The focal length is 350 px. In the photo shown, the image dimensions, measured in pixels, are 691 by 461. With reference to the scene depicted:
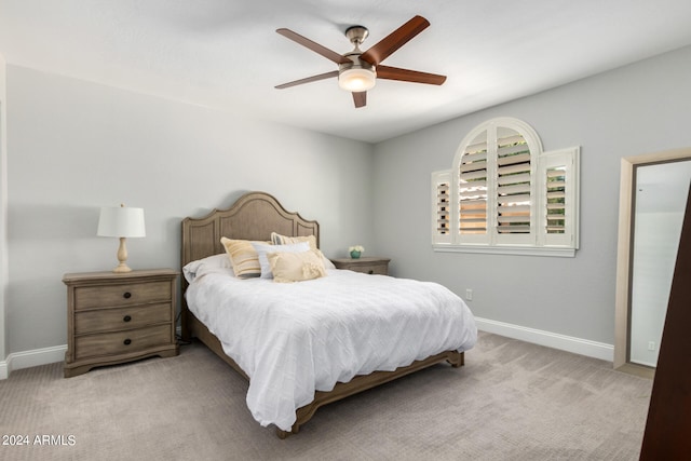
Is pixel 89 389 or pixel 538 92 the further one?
pixel 538 92

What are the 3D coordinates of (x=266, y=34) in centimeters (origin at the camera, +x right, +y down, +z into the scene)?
(-56, -139, 250)

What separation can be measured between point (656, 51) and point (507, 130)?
1290 mm

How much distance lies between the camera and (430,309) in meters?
2.63

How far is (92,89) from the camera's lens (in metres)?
3.36

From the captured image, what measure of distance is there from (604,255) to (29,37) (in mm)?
4918

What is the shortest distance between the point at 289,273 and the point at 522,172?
259 cm

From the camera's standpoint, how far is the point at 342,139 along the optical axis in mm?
5234

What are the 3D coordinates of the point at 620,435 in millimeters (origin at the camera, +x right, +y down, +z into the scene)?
(1547, 1155, 1993)

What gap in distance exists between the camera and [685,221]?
0.39 metres

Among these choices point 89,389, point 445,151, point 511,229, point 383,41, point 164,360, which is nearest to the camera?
point 383,41

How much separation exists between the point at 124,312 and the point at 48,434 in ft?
3.76

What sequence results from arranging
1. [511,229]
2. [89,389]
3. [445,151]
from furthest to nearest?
[445,151], [511,229], [89,389]

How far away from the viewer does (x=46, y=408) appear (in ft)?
7.55

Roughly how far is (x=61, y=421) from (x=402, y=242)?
158 inches

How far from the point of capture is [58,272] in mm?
3199

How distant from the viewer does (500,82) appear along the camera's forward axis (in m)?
3.31

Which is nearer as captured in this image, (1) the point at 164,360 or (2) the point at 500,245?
(1) the point at 164,360

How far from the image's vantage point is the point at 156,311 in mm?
3213

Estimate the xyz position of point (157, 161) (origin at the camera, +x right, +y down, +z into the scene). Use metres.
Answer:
(-1.97, -0.72, 3.69)

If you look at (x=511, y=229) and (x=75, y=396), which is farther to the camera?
(x=511, y=229)

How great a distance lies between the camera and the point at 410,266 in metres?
4.95

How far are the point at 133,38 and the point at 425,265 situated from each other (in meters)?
3.86
